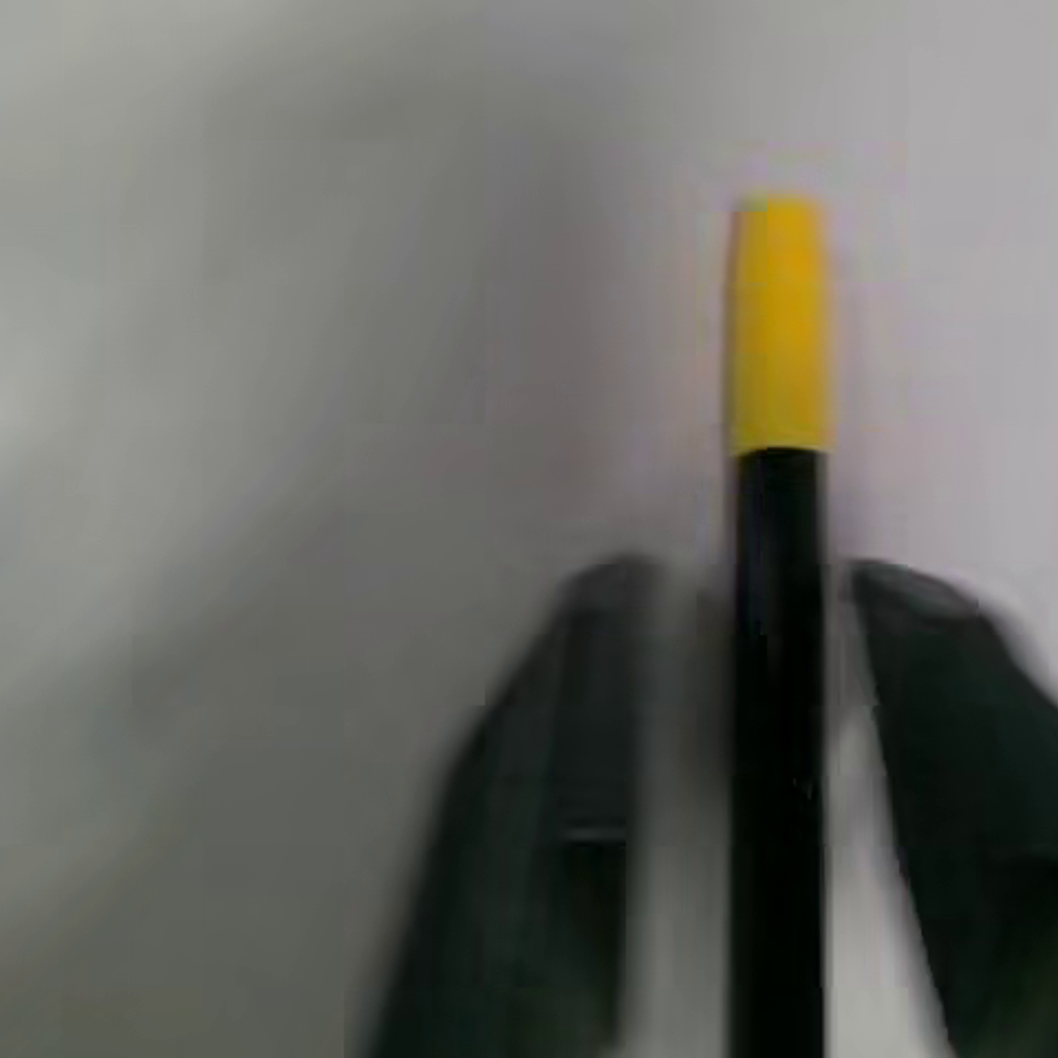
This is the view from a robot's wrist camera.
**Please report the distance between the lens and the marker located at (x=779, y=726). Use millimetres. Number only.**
90

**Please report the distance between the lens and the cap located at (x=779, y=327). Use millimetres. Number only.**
105

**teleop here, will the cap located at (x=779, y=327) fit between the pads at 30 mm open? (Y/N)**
Y

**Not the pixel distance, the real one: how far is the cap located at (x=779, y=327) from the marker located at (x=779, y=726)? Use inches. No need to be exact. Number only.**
2

